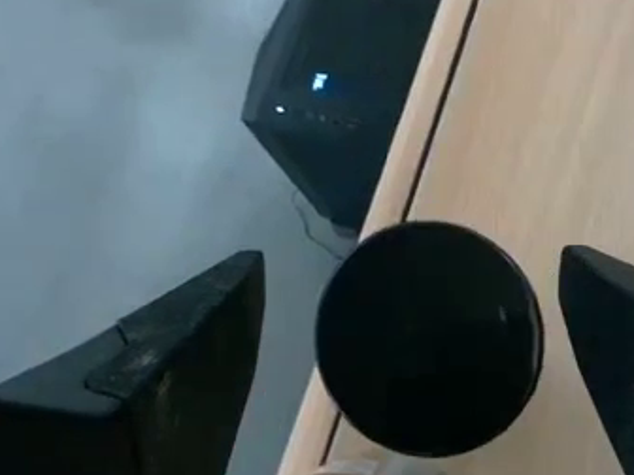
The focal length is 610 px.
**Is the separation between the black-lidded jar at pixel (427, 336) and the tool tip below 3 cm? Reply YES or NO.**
YES

